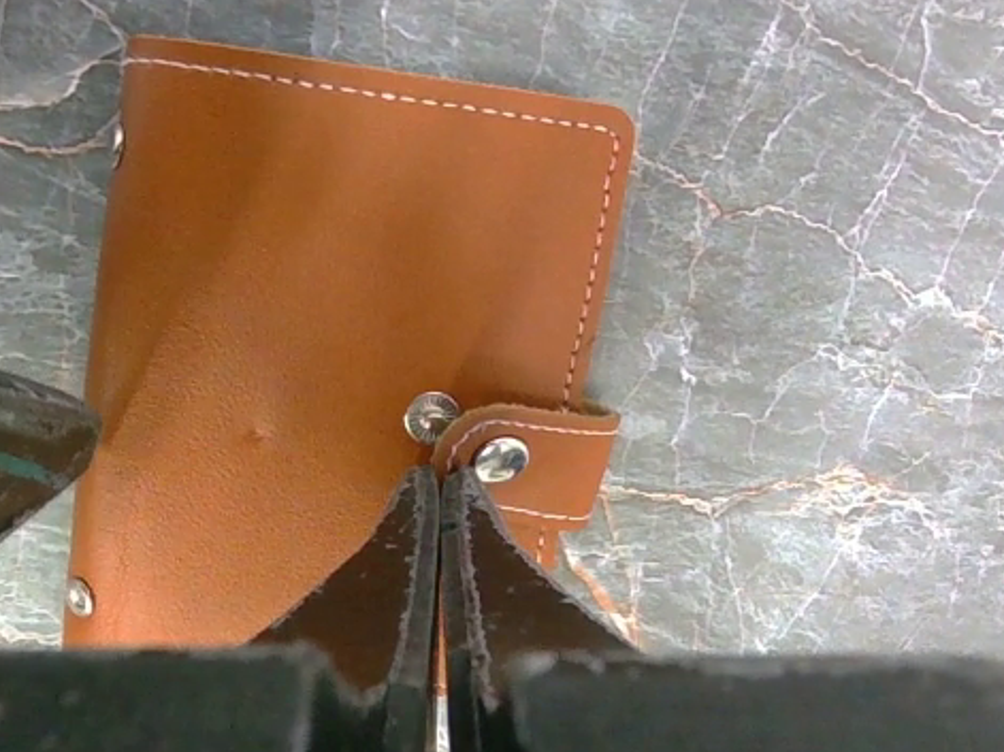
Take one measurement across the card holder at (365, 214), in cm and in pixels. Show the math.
Physical size ~ 7.9 cm
Opposite edges: (93, 340), (583, 384)
Apparent size = sqrt((583 - 93)**2 + (384 - 340)**2) = 492 px
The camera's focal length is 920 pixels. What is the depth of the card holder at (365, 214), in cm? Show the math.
Distance from the camera = focal length * physical size / apparent size = 920 * 7.9 / 492 = 14.8 cm
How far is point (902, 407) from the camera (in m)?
0.182
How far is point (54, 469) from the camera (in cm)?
12.5
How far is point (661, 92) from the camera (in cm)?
15.9
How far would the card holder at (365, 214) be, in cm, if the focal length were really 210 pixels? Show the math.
Distance from the camera = focal length * physical size / apparent size = 210 * 7.9 / 492 = 3.4 cm
